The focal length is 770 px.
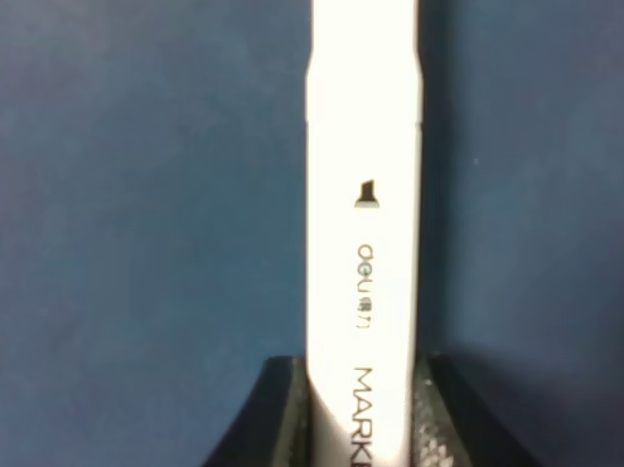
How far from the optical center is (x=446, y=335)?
5.39 inches

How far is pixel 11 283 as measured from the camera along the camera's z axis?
0.433 ft

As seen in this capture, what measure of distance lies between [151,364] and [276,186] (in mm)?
38

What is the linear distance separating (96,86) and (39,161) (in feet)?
0.052

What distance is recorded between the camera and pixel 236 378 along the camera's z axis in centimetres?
13.6

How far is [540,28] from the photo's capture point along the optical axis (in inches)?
5.02

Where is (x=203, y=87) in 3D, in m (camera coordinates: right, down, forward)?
(-0.018, -0.024, 0.126)

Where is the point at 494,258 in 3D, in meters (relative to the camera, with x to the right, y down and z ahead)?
(0.032, 0.004, 0.135)

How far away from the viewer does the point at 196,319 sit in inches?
5.27

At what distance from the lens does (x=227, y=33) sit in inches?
4.92

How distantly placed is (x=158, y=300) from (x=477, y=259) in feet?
0.183

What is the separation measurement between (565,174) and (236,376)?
0.068 metres

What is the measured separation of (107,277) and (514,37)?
8.0cm

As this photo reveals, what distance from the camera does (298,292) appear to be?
133 mm

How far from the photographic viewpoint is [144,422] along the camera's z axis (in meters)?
0.137

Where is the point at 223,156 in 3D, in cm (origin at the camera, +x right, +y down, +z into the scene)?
(-1.5, -1.3, 12.9)

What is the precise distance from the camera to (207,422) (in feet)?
0.452

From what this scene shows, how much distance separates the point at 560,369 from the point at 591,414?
0.037 ft
